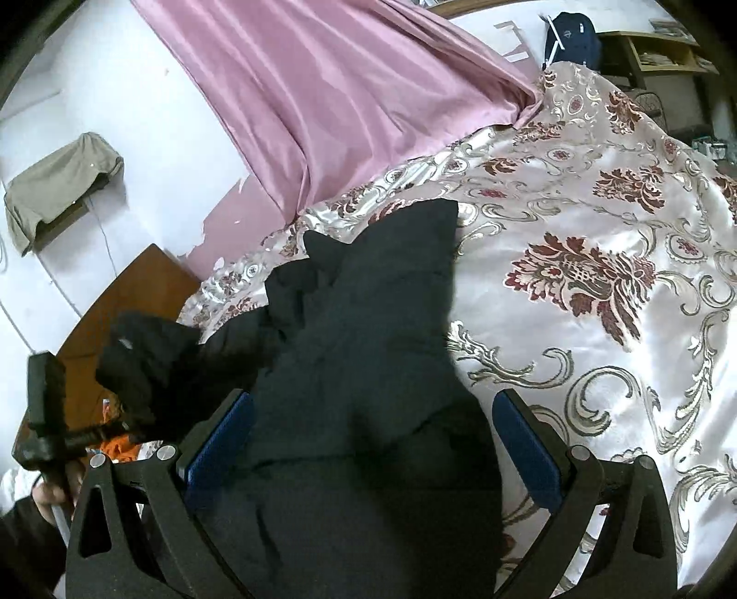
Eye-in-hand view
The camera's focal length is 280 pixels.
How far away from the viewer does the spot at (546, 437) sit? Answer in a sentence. From the look of it, the spot at (546, 437) is 7.1 cm from the camera.
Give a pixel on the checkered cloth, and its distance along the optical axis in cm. I can't see the checkered cloth here.
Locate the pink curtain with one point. (323, 92)
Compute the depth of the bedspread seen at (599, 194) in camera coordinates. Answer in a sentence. The distance from the camera to the bedspread seen at (599, 194) is 29.6 cm.
